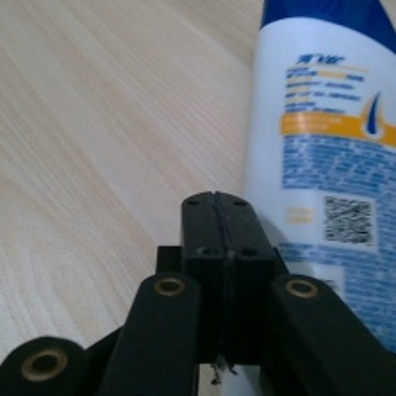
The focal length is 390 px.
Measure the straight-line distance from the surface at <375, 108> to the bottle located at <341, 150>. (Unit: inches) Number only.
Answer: 0.8
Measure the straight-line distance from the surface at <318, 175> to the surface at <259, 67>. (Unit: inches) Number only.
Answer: 2.0
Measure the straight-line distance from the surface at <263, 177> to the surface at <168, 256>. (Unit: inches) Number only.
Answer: 1.6
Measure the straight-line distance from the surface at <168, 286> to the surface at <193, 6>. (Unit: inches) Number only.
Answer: 6.6
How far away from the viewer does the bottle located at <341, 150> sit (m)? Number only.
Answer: 0.111
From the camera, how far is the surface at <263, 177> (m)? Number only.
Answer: 0.114
